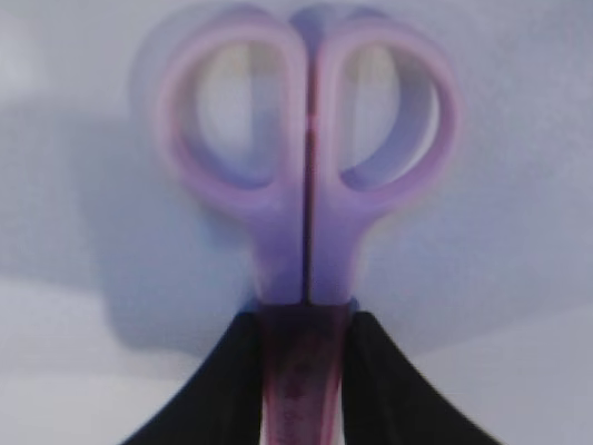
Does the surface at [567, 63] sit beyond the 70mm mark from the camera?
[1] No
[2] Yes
2

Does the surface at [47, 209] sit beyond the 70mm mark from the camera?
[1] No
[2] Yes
2

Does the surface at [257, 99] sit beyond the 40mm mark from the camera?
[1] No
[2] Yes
2

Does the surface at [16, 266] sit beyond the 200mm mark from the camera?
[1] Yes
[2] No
2

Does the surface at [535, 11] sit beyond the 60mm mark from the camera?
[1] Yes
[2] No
1

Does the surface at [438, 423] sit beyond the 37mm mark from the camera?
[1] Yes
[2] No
1

